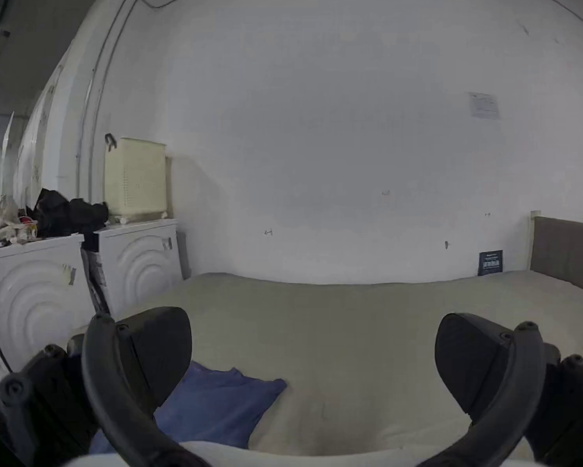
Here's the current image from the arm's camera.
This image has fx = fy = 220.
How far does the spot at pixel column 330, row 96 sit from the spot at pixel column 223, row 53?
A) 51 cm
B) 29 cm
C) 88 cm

C)

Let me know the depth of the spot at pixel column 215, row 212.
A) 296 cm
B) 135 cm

B)

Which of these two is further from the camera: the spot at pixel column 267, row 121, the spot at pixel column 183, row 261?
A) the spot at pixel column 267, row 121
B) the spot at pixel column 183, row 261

B)

